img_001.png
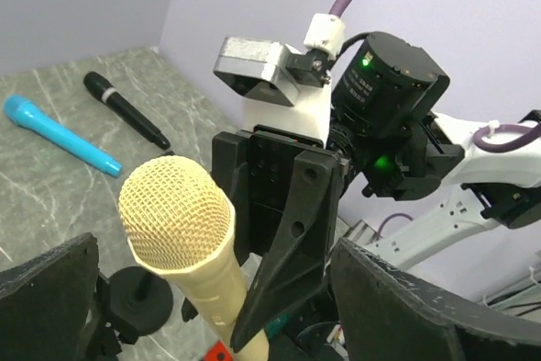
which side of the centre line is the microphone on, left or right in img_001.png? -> Left.
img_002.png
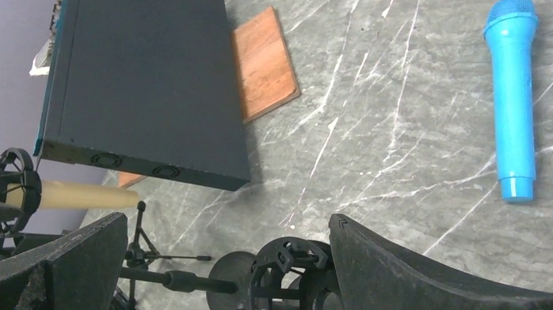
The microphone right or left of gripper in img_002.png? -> Right.
